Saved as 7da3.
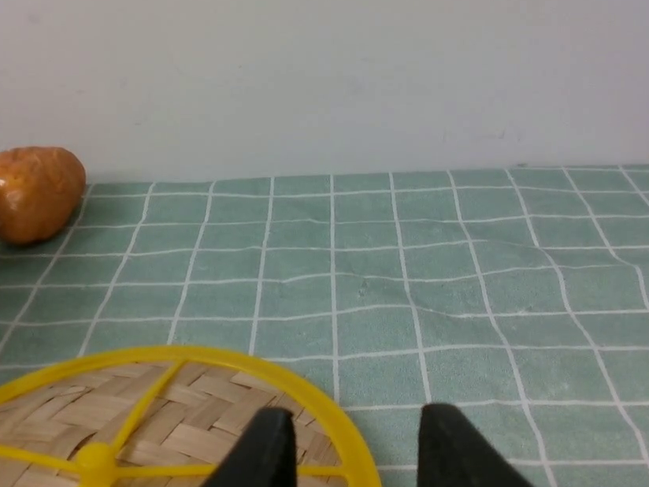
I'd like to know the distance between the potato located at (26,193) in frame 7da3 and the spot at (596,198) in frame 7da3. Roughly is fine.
16 inches
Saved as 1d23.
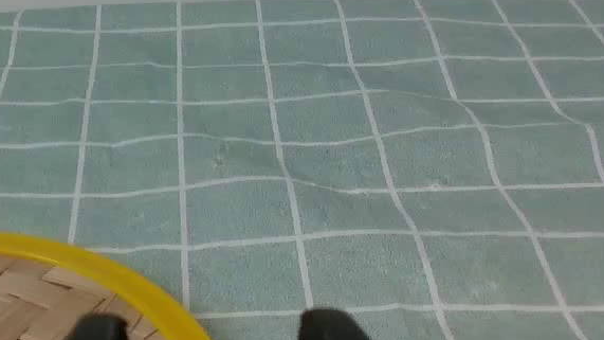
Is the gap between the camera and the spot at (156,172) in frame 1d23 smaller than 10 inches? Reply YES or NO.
NO
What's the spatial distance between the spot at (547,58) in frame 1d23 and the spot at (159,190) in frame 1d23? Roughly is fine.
9 inches
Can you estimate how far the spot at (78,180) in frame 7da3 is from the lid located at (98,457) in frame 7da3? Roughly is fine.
11 inches
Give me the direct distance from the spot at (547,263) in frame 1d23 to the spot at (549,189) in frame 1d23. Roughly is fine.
2 inches
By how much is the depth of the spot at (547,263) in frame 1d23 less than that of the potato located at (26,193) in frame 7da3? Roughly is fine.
3 inches
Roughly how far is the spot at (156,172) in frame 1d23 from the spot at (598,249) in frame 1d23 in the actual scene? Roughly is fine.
7 inches
